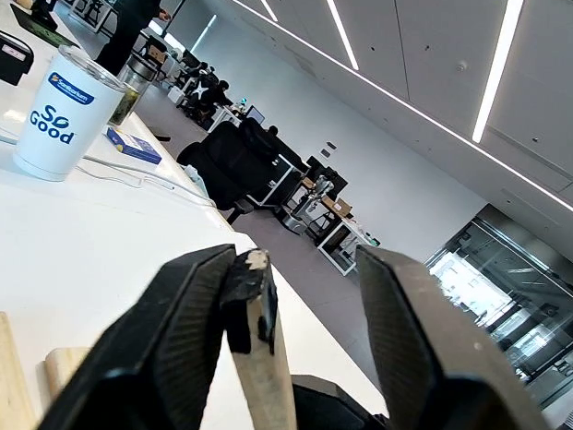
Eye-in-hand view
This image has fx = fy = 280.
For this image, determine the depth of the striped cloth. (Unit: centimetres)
Not in view
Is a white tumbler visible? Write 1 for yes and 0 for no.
1
